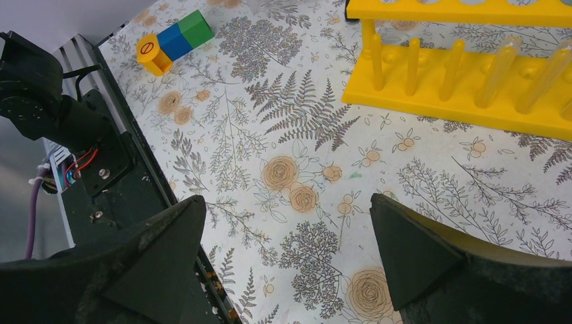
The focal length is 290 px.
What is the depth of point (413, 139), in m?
0.287
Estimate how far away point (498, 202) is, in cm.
24.1
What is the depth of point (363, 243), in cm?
26.1
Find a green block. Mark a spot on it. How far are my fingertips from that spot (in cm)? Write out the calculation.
Where the fingertips would meet: at (287, 201), depth ≈ 14.9 cm
Green block: at (195, 30), depth ≈ 43.1 cm
Forward = object depth − fingertip depth = 43.1 − 14.9 = 28.2 cm
Right of the fingertips ≈ -13.7 cm
Down from the fingertips ≈ -21.9 cm
Straight-line distance = √(forward² + right² + down²) = √(28.2² + (-13.7)² + (-21.9)²) = 38.2 cm
